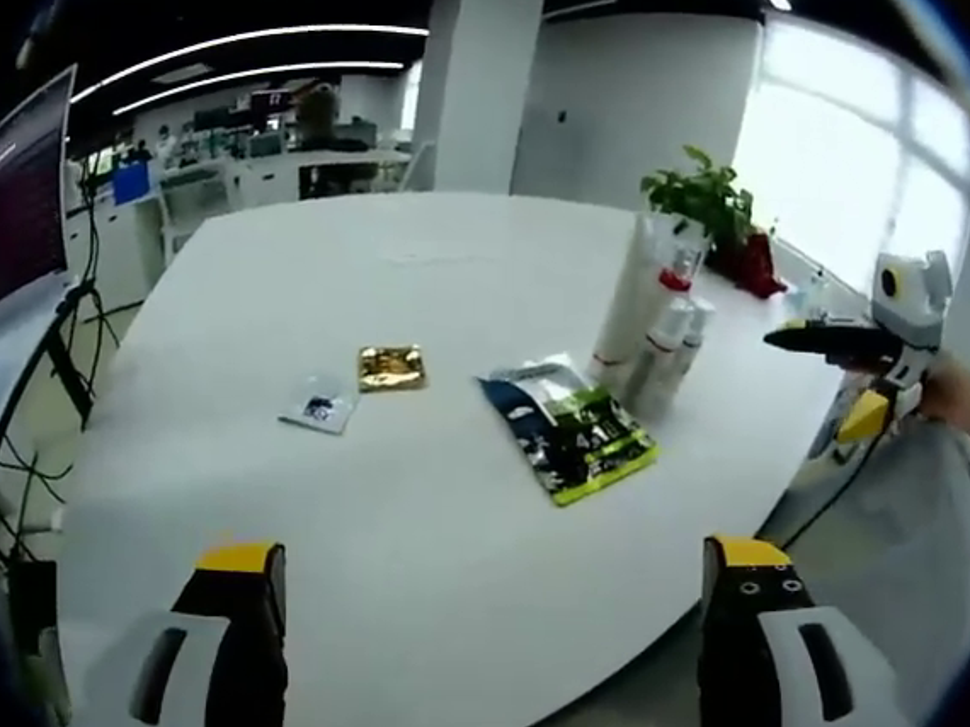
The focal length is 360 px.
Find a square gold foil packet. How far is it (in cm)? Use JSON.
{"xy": [385, 366], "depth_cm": 34.8}
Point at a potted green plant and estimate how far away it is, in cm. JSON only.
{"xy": [703, 196], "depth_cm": 78.0}
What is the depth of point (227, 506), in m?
0.20
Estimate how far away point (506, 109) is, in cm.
240.5
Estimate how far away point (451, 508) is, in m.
0.24
